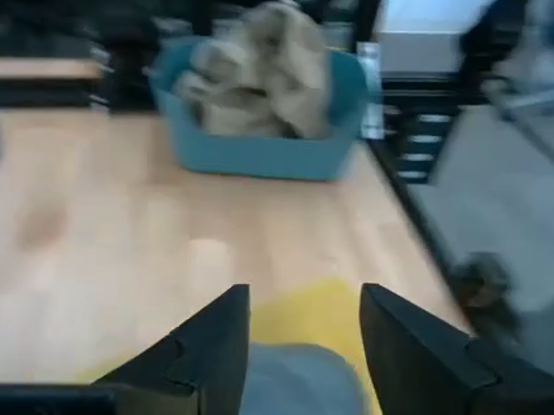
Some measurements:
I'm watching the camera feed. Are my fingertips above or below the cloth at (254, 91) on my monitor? Below
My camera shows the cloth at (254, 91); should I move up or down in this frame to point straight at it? up
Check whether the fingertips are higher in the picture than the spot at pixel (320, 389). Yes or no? Yes
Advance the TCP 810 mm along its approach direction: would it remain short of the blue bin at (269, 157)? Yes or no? No
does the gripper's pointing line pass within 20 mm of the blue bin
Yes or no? No
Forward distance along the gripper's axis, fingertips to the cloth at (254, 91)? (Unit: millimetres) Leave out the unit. 445
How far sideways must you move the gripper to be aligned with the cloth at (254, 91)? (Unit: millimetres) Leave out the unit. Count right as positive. -25
